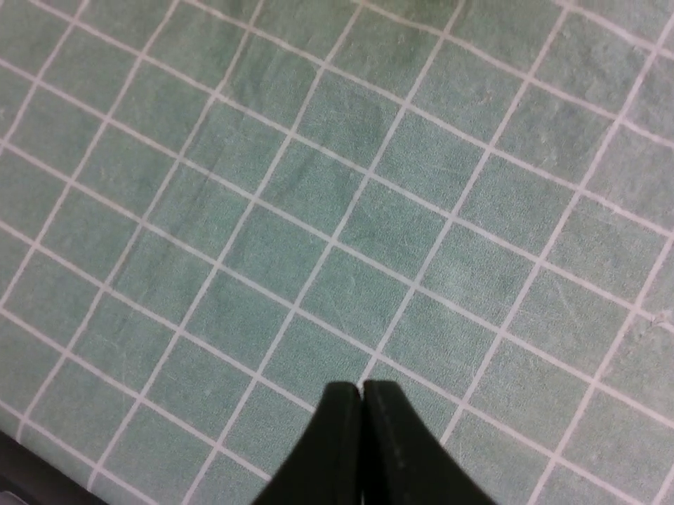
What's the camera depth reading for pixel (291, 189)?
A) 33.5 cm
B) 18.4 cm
A

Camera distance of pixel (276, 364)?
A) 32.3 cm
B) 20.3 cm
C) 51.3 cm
A

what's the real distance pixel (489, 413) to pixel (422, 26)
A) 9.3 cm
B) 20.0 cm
B

